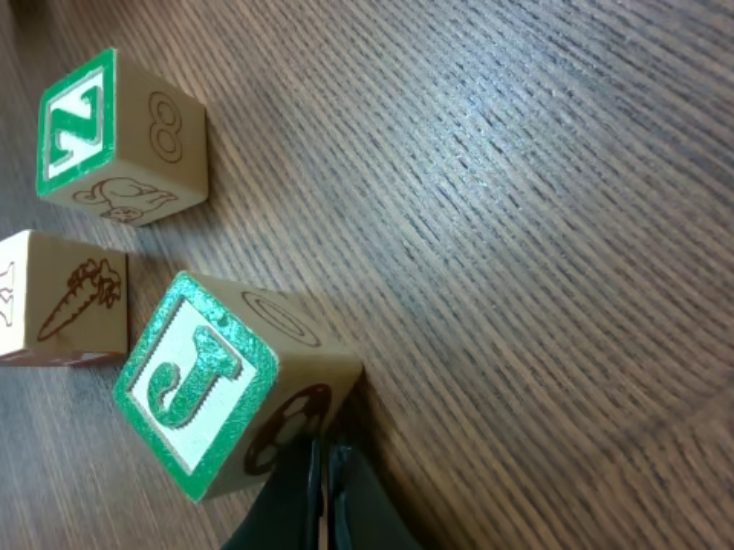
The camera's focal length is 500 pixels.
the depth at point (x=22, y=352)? 11.0 cm
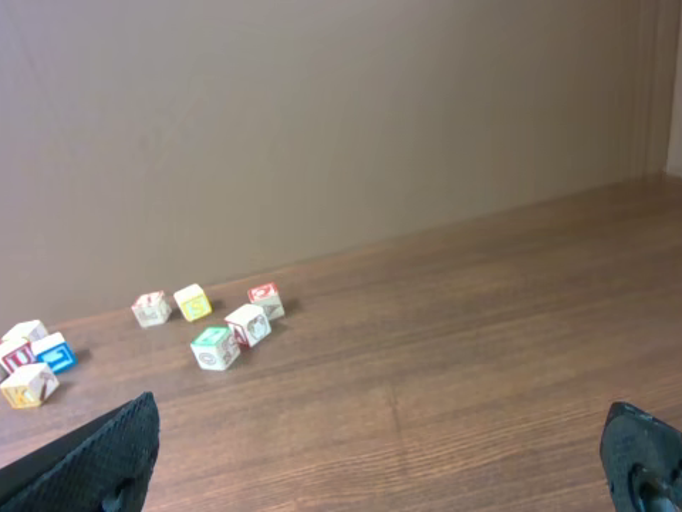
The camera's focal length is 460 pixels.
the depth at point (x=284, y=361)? 44.1 cm
